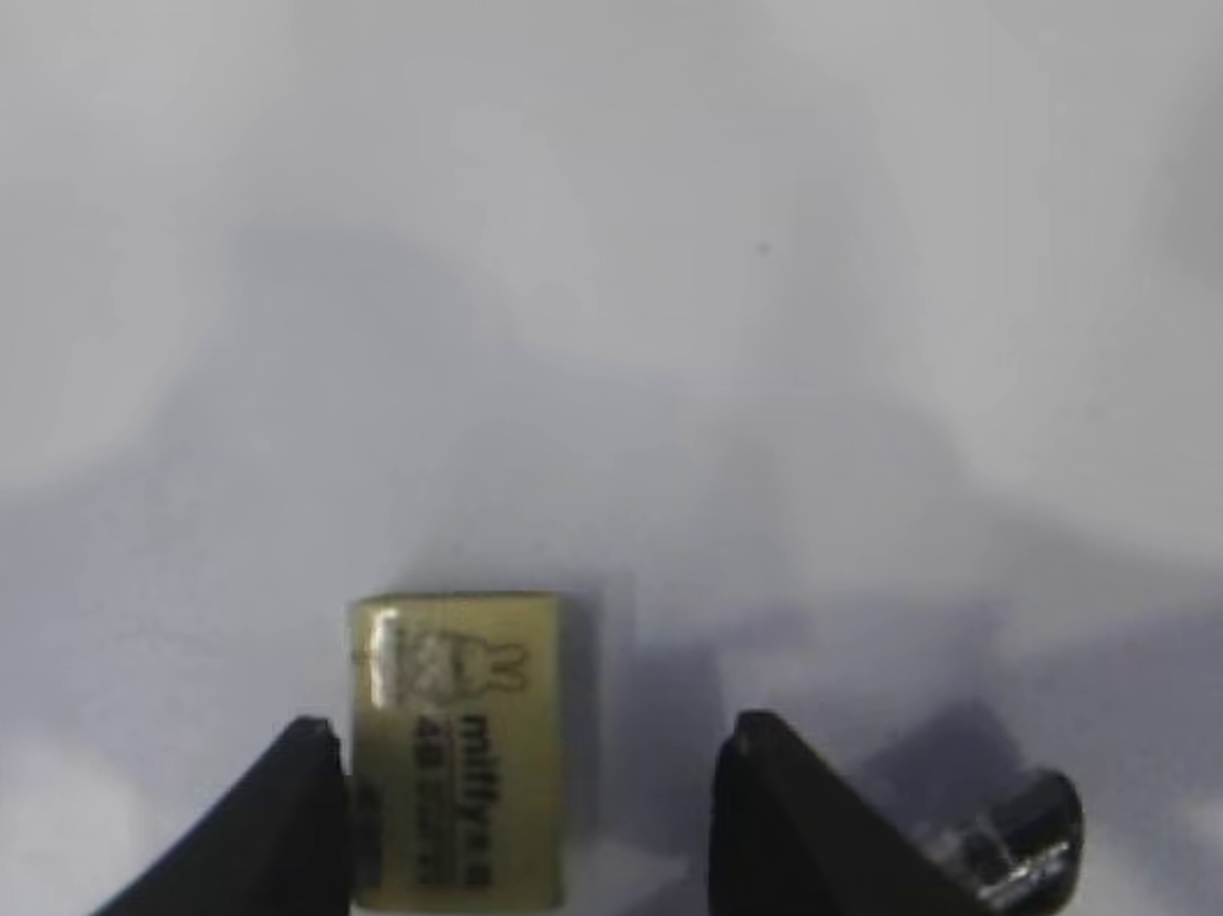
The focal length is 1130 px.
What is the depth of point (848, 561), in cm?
12.2
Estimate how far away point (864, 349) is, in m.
0.121
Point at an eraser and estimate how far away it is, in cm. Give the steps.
Location: (460, 751)
Edges: (455, 593), (459, 912)
Size in pixels = √((459 − 455)² + (912 − 593)²) = 319 px
True size ≈ 3.2 cm
Depth = focal length × true size ÷ size in pixels = 1130 × 3.2 ÷ 319 = 11.3 cm
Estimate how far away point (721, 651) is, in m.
0.123
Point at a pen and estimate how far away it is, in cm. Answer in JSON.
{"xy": [1002, 829], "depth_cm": 11.4}
